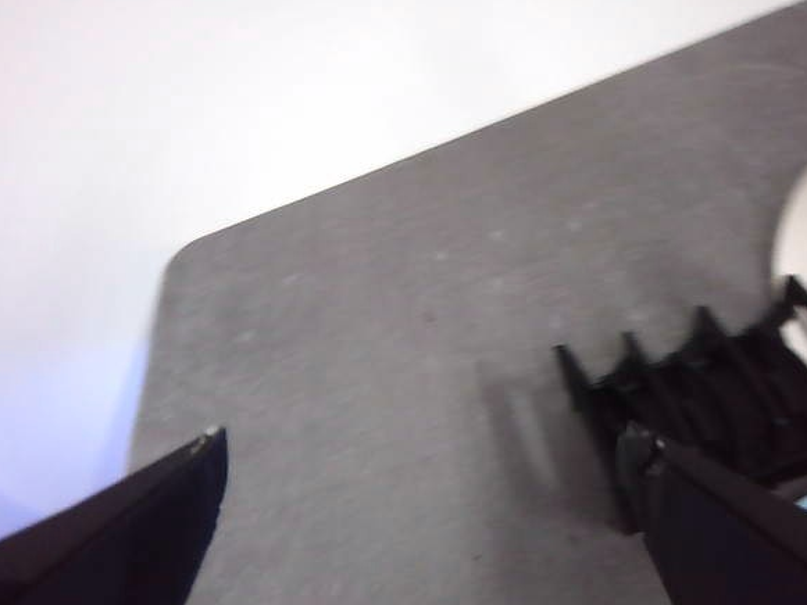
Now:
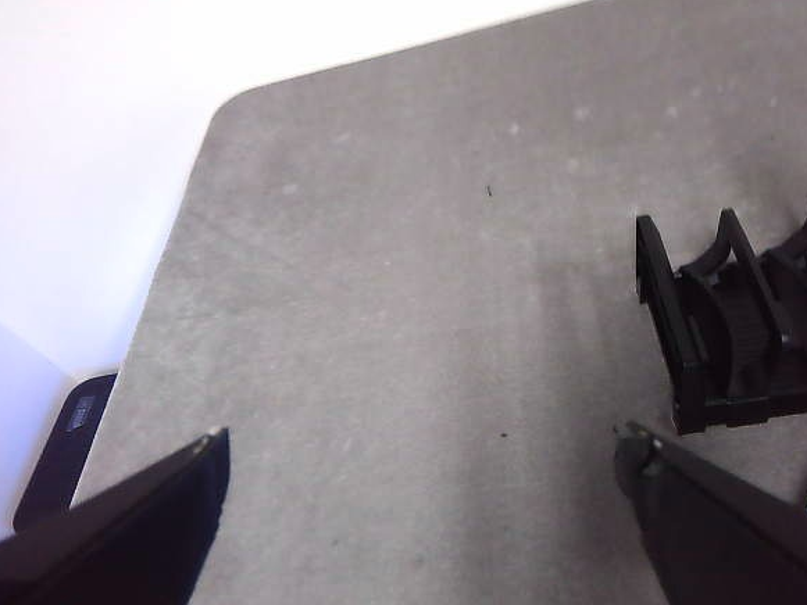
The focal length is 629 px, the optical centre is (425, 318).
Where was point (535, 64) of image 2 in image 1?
[451, 191]
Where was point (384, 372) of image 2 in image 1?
[359, 510]
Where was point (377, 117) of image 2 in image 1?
[317, 256]
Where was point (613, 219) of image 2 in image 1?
[539, 334]
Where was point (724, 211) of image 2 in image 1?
[627, 333]
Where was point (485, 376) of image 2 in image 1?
[451, 501]
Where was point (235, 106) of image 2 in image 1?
[184, 259]
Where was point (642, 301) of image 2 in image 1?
[575, 411]
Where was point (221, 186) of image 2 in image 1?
[181, 341]
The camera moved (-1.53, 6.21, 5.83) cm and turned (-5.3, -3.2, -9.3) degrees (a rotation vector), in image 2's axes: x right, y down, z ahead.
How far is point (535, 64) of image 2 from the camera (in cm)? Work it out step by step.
Match in image 1: (451, 191)
Lens distortion: small
Corrected for the turn = (451, 191) rotated by (5.3, 3.2, 9.3) degrees = (513, 138)
Parallax in y = 138 - 64 = 74 px
Pixels from centre = 138 - 318 = -180 px
Depth = (focal length × move down - pixels from centre × move ahead) / parallax = (629 × 6.21 - (-180) × 5.83) / 74 = (3906.09 - (-1049.4)) / 74 = 4955.49 / 74 = 67.0 cm
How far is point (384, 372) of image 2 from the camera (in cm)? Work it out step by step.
Match in image 1: (359, 510)
Lens distortion: small
Corrected for the turn = (359, 510) rotated by (5.3, 3.2, 9.3) degrees = (371, 437)
Parallax in y = 437 - 372 = 65 px
Pixels from centre = 437 - 318 = 119 px
Depth = (focal length × move down - pixels from centre × move ahead) / parallax = (629 × 6.21 - 119 × 5.83) / 65 = (3906.09 - 693.77) / 65 = 3212.32 / 65 = 49.4 cm
